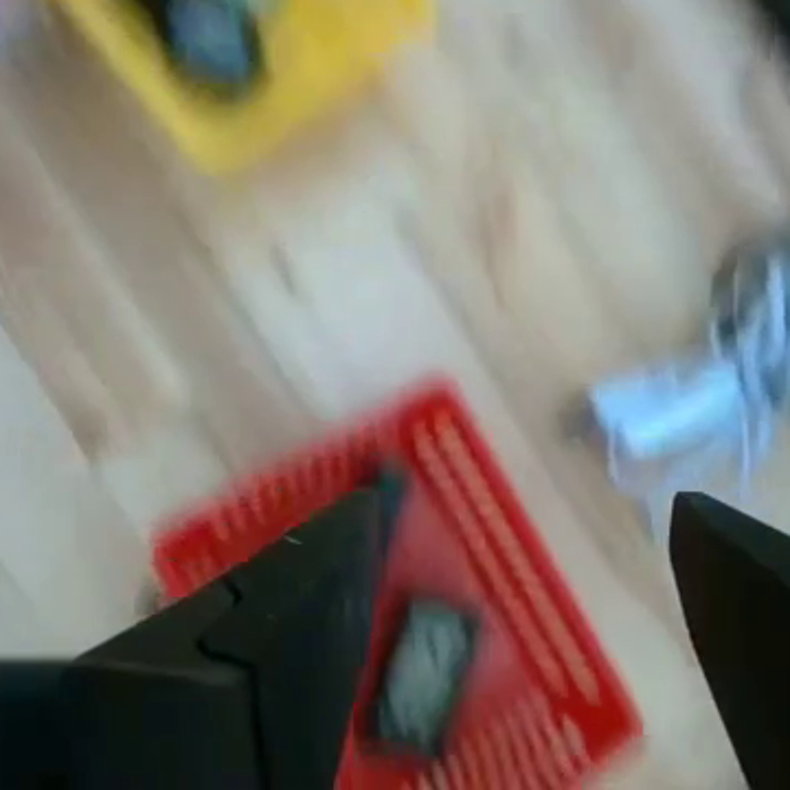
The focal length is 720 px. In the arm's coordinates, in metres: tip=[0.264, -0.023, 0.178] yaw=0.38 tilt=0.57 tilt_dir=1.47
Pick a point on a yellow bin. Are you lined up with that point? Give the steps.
Yellow bin: at (330, 36)
Where the gripper would land: (350, 509)
Error right in the picture ≈ -0.016 m
Error up in the picture ≈ 0.206 m
Picture right, in the arm's axes = (cos(yaw), sin(yaw)) = (cos(0.38), sin(0.38)) = (0.929, 0.371)
Picture up, in the arm's axes = (-sin(yaw), cos(yaw)) = (-0.371, 0.929)
Move = error right · picture right + error up · picture up = -0.016 · (0.929, 0.371) + 0.206 · (-0.371, 0.929) = (-0.091, 0.185) m
Target = tip + move = (0.264, -0.023) + (-0.091, 0.185) = (0.173, 0.162) m
Distance to move = √((-0.091)² + 0.185²) = 0.206 m
Lined up (within 0.02 m)? 0.206 ≥ 0.02, so no
